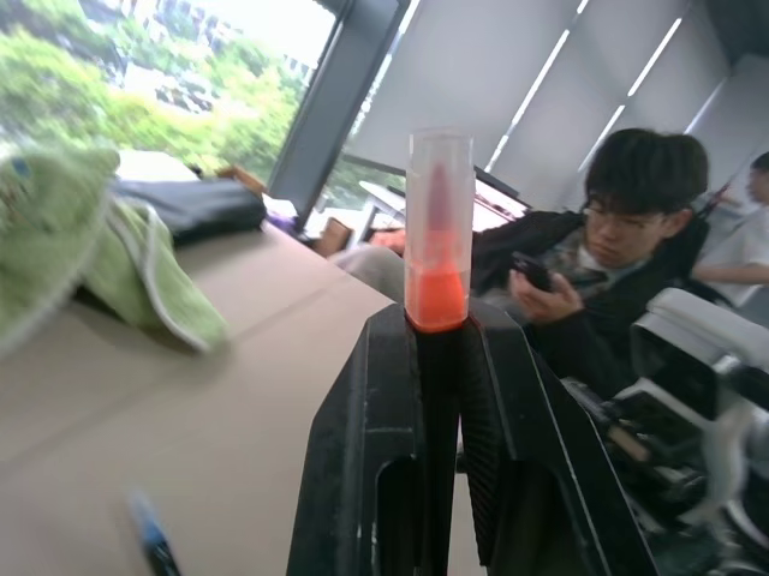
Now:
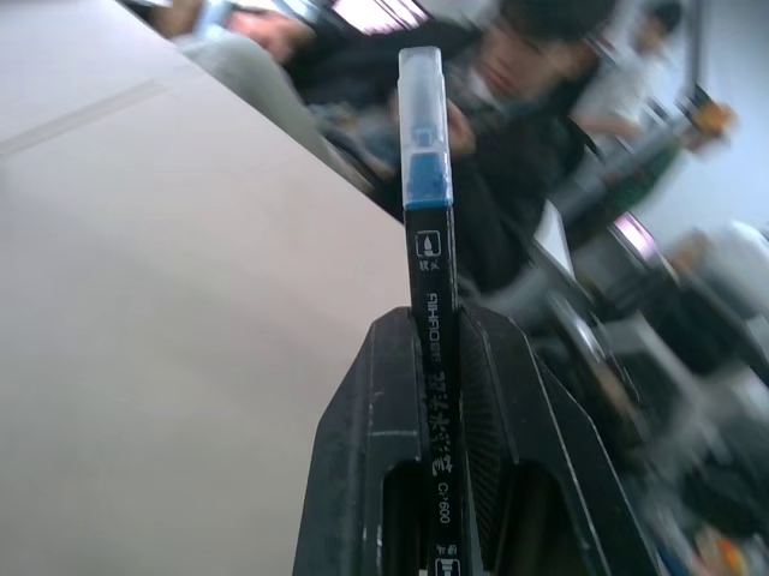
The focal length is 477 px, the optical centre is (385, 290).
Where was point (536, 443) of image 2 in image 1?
on the gripper
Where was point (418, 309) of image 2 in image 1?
moved
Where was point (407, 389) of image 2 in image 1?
on the gripper
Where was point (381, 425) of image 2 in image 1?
on the gripper
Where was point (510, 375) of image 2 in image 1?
on the gripper
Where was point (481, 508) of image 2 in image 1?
on the gripper
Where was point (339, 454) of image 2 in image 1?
on the gripper
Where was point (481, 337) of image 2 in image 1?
on the gripper
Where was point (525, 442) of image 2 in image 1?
on the gripper
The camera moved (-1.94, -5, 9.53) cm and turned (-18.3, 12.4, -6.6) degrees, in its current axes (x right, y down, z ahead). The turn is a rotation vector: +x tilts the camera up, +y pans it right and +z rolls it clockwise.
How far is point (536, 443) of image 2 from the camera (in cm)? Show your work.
Same point in image 1: it moves with the camera, so can't triangulate
Estimated depth ≈ 6.1 cm
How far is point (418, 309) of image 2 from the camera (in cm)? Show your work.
Same point in image 1: it moved, so can't triangulate
Estimated depth ≈ 8.7 cm
